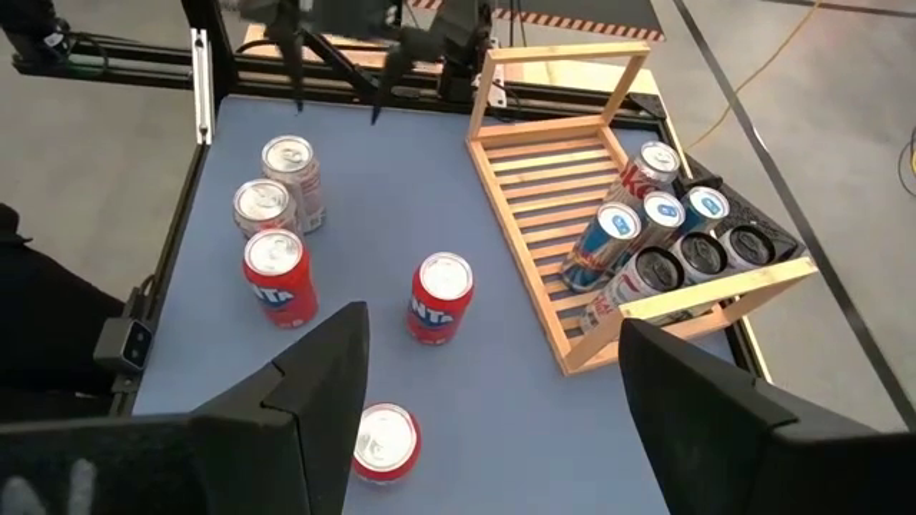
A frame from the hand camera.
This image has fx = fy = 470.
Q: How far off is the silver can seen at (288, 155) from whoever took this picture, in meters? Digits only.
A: 0.520
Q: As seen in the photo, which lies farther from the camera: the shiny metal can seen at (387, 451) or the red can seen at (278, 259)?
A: red can
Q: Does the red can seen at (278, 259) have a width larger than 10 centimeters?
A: No
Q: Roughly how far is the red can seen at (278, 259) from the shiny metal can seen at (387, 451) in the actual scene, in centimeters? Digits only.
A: 20.7
